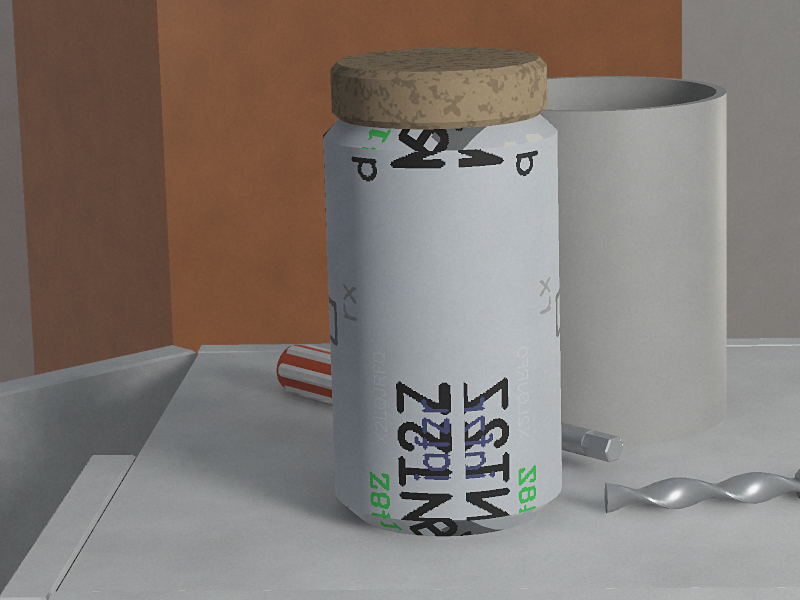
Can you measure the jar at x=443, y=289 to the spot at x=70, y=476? approximately 254 mm
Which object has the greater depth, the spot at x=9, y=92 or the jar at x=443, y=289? the spot at x=9, y=92
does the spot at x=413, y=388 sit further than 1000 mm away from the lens nope
